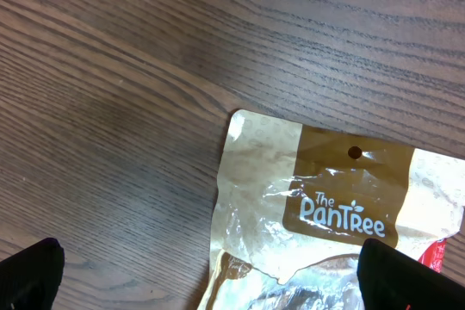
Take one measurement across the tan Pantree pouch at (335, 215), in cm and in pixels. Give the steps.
Actual size ≈ 14.1 cm
Edges: (219, 190), (439, 238)
Apparent size = √((439 - 219)² + (238 - 190)²) = 225 px
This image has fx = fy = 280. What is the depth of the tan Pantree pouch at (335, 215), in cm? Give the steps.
Distance from the camera = focal length · actual size / apparent size = 280 · 14.1 / 225 = 17.5 cm
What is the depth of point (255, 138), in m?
0.172
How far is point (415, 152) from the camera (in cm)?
16.8
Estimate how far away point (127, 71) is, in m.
0.177
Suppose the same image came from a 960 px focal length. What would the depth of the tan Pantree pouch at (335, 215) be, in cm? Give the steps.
Distance from the camera = focal length · actual size / apparent size = 960 · 14.1 / 225 = 60.2 cm
